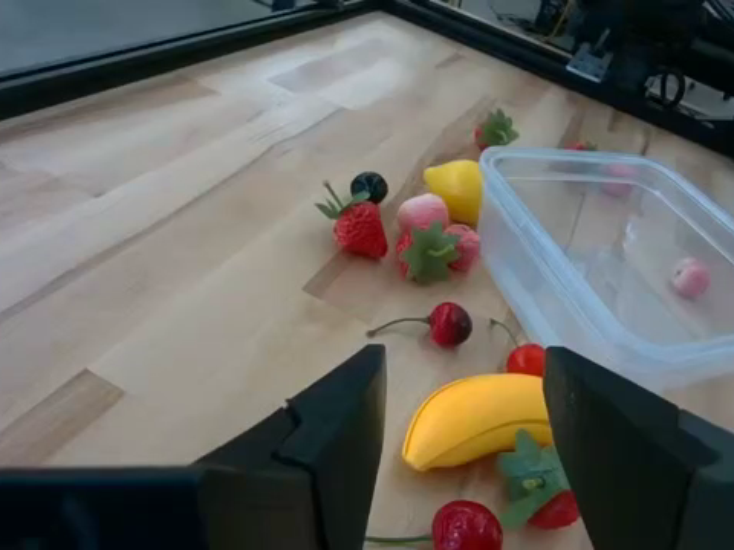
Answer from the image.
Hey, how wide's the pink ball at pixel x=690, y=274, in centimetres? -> 2.5 centimetres or so.
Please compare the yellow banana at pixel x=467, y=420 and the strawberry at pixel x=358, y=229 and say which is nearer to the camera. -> The yellow banana is in front.
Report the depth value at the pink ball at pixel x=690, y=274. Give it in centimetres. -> Maybe 32.3 centimetres.
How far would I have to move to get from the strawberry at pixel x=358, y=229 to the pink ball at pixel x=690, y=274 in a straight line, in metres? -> Just about 0.218 metres.
